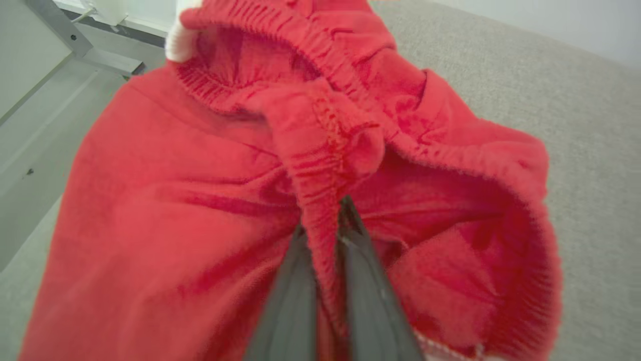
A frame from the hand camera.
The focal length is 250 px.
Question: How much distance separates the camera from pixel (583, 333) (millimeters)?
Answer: 84 mm

